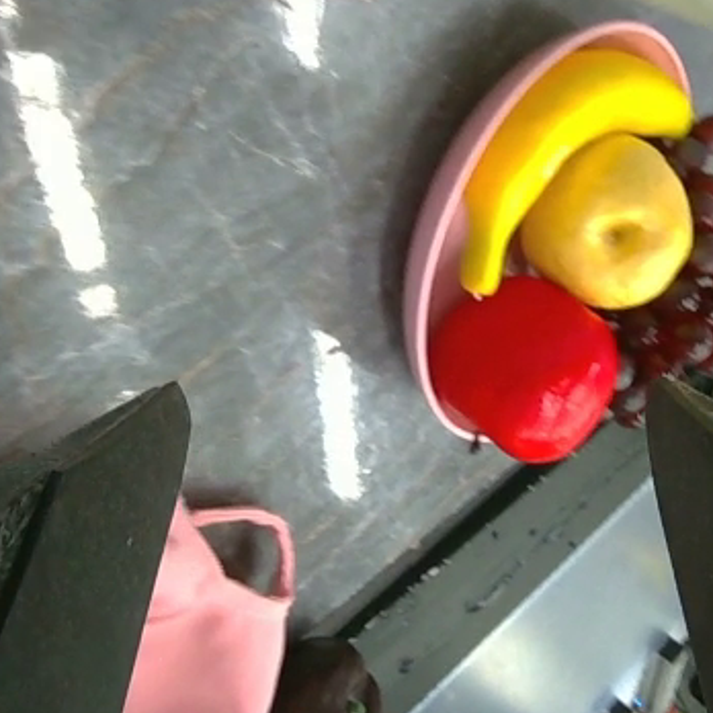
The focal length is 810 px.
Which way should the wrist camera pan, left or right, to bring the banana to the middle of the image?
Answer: right
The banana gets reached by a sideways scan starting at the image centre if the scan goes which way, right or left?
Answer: right
